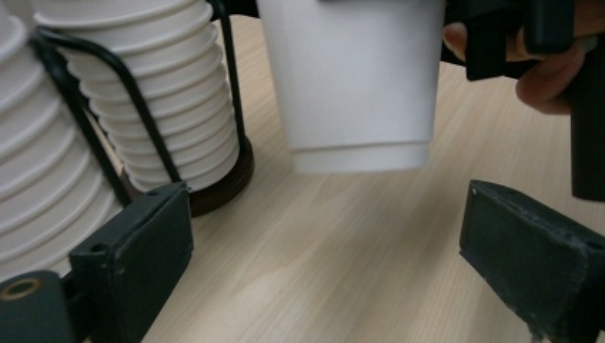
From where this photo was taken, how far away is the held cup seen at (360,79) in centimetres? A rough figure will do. 11cm
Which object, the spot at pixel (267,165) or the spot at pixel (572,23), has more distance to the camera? the spot at pixel (267,165)
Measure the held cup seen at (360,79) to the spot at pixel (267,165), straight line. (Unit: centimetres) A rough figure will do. 16cm
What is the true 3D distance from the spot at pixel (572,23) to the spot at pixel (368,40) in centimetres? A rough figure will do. 6cm
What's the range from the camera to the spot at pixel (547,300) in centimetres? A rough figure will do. 6cm
